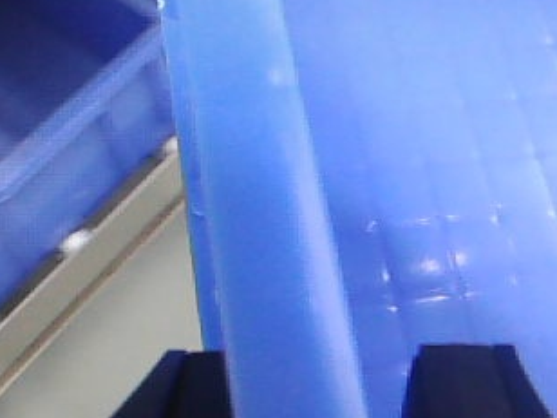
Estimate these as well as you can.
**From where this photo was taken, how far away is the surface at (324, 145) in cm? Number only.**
30.3

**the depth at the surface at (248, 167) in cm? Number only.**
11.0

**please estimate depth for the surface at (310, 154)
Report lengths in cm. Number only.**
11.6

